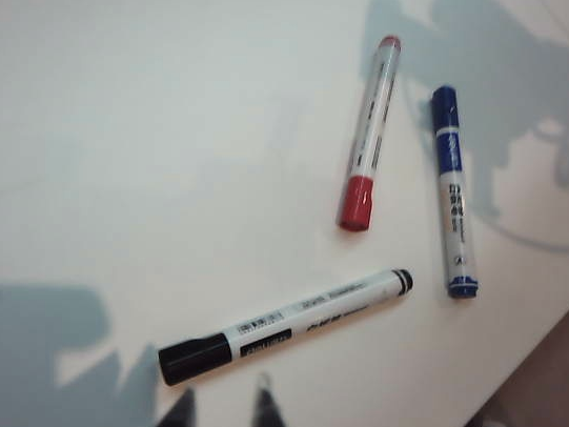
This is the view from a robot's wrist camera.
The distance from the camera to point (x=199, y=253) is 247mm.
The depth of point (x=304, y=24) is 323mm.
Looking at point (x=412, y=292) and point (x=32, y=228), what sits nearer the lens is point (x=32, y=228).
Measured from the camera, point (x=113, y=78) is 263mm away.
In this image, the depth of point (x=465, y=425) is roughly 268mm.
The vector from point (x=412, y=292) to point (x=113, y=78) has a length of 210mm.
